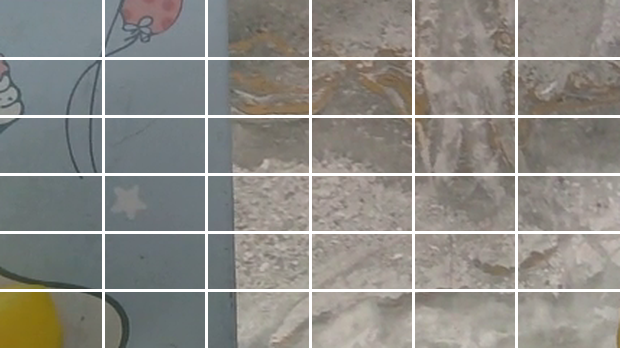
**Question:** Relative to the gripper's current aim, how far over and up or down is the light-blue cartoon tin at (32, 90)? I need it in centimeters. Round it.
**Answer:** I'd say 5 centimetres left and 3 centimetres up.

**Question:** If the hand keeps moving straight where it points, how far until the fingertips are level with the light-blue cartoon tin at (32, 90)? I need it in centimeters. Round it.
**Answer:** Around 2 centimetres forward.

